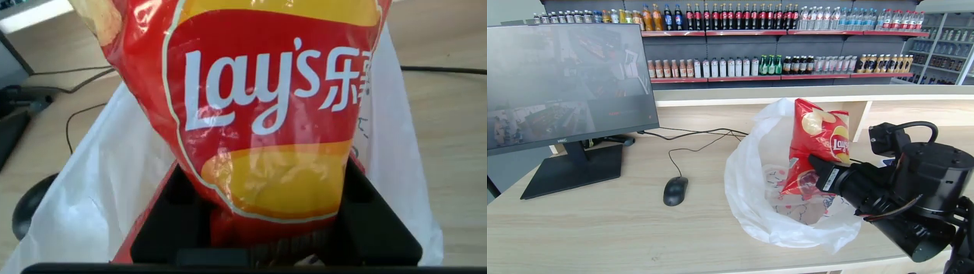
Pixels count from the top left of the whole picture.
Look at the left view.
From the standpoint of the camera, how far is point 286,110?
0.064 metres

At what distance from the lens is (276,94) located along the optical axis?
0.063 meters

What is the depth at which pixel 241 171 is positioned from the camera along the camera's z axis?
0.219 feet

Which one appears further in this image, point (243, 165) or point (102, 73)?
point (102, 73)

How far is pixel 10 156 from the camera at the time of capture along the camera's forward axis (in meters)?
0.392

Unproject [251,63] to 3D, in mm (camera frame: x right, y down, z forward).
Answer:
(2, -18, 61)

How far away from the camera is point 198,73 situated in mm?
61

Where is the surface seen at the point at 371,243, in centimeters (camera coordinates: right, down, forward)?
(3.4, 2.8, 6.6)

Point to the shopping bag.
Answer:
(88,184)

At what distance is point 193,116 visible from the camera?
65 millimetres

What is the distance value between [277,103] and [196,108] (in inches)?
0.80

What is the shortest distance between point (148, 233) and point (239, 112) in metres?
0.041

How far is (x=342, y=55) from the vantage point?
6.5 cm

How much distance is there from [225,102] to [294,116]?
0.059 feet

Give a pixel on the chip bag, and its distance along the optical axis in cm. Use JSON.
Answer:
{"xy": [267, 113], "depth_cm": 6.4}

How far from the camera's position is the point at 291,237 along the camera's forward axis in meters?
0.074

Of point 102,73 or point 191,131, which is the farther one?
point 102,73

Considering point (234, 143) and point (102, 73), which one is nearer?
point (234, 143)
